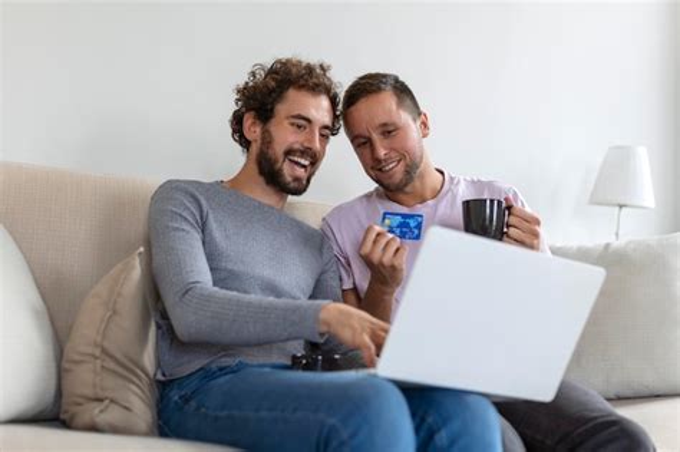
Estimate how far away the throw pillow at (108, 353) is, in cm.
156.8
